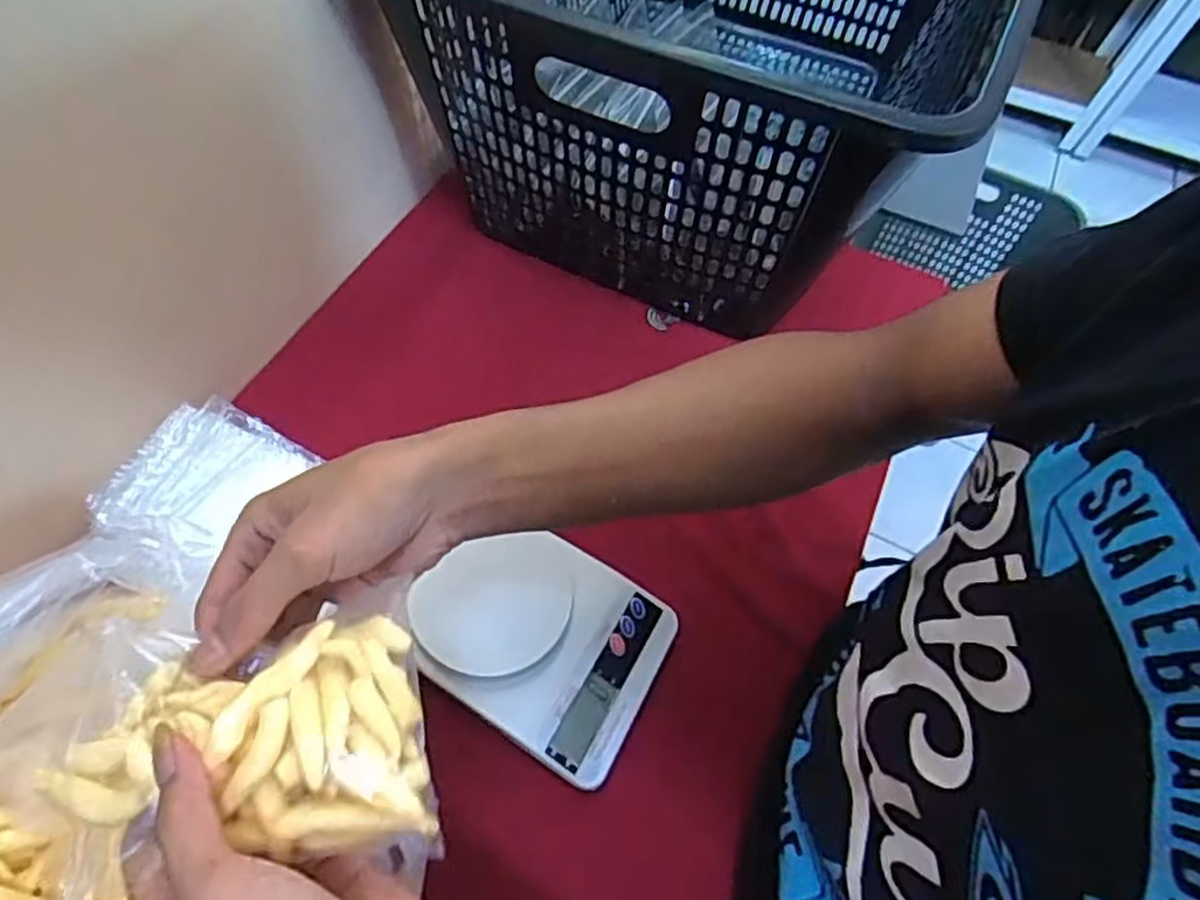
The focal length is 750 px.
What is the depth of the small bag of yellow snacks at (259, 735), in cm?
27.6
